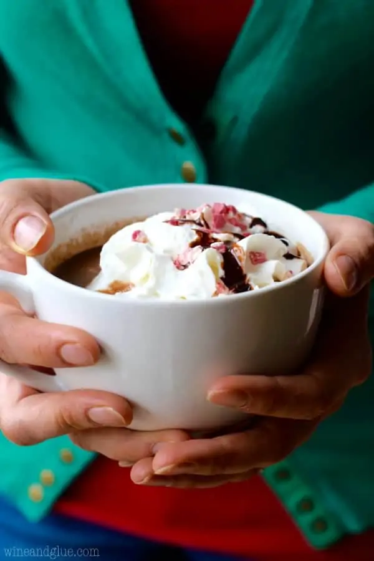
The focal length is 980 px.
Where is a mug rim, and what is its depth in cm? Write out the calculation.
Location: (171, 300)
Edges: (26, 258), (328, 250)
Span in the image = sqrt((328 - 26)^2 + (258 - 250)^2) = 302 px
Real span: about 11.5 cm
Distance = focal length * real span / span in the image = 980 * 11.5 / 302 = 37.3 cm
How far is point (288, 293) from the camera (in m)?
0.37
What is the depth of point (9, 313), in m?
0.42
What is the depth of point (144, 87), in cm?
52.3
